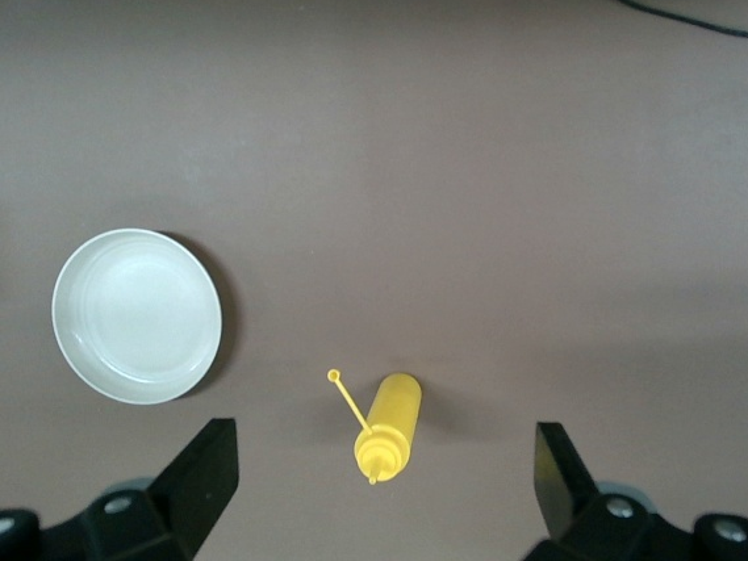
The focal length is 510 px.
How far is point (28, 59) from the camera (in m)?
0.568
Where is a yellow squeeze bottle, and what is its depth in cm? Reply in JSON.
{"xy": [384, 442], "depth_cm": 41.7}
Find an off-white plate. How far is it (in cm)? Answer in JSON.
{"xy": [136, 301], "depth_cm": 57.7}
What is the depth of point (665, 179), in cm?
52.0
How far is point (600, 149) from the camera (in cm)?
52.3
